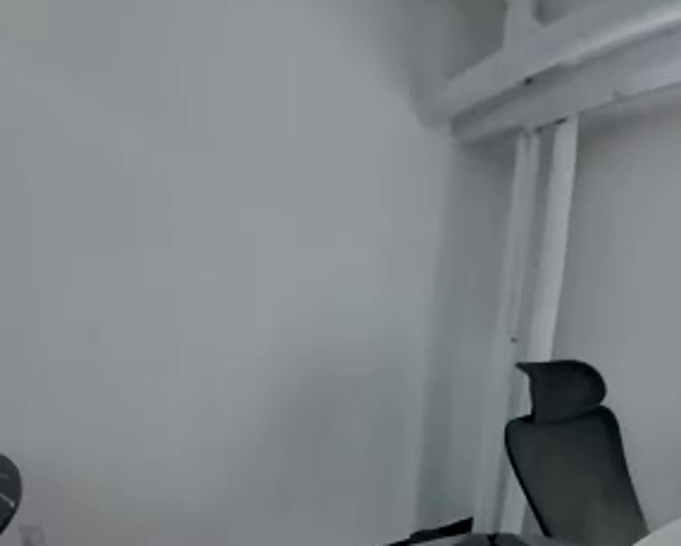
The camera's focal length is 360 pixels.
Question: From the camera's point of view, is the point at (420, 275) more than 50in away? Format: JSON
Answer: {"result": true}

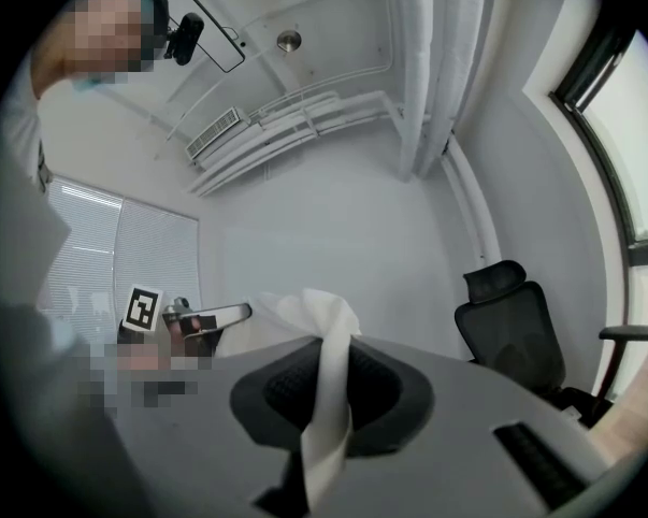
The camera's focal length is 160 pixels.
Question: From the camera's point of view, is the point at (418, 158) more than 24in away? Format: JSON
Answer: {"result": true}

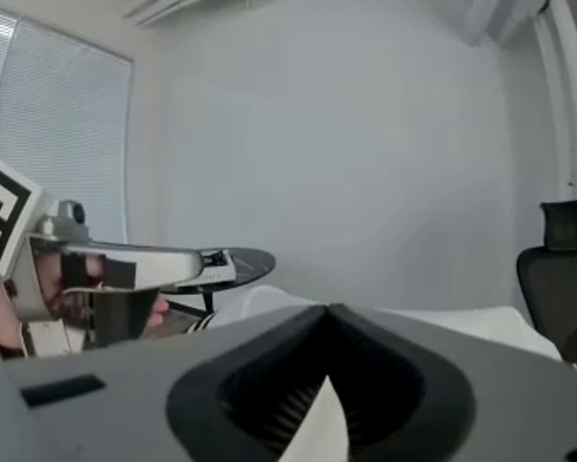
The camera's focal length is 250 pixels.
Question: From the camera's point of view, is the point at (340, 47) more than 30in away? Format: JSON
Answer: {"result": true}

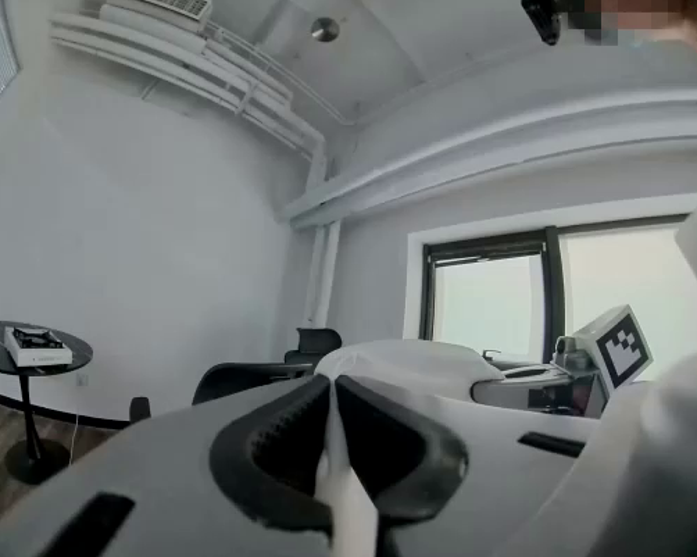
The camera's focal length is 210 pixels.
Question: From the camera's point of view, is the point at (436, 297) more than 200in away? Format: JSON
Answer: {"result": false}

